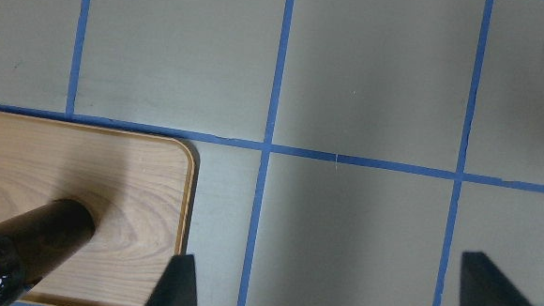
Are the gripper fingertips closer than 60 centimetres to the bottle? Yes
